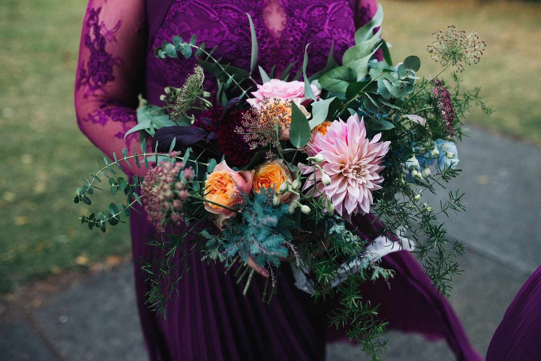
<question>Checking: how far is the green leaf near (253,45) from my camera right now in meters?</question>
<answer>0.956</answer>
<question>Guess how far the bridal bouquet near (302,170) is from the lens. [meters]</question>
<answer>0.798</answer>
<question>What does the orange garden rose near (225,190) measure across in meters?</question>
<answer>0.061</answer>
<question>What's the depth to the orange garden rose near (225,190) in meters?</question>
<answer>0.778</answer>
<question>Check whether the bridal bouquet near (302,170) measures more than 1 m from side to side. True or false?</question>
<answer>False</answer>
